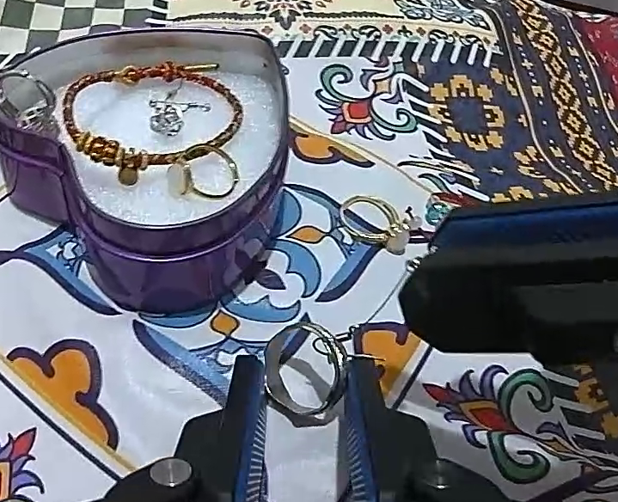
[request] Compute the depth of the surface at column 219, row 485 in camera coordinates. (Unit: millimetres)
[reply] 78 mm
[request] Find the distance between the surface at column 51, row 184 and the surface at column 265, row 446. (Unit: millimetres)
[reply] 96 mm
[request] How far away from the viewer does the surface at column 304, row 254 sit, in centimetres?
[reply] 16.5 cm
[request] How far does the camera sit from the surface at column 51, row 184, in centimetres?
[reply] 14.0 cm
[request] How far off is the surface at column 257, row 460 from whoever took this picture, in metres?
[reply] 0.093 m
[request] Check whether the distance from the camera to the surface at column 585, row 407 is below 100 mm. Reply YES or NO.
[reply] NO
